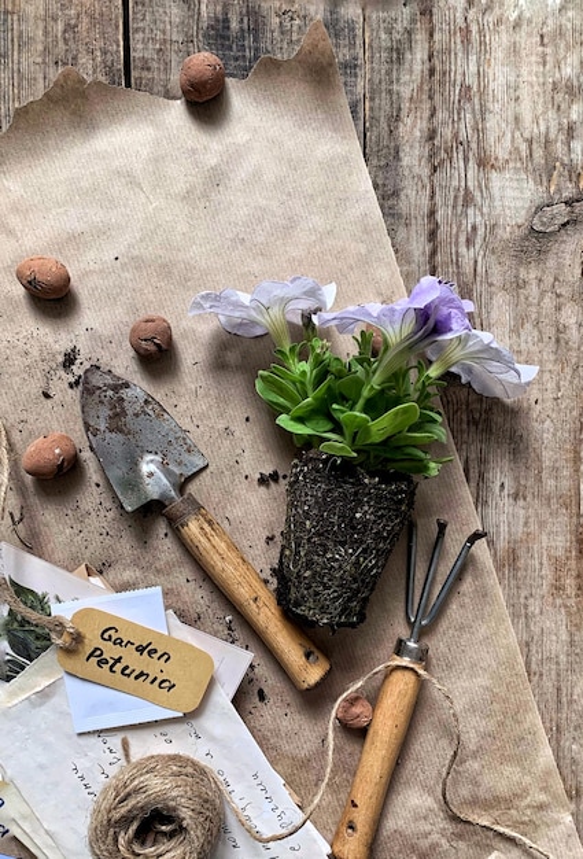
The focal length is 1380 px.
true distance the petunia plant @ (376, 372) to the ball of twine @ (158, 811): 25.7cm.
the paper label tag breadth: 3.6cm.
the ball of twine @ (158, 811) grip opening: 7.2cm.
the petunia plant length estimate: 17.9cm.
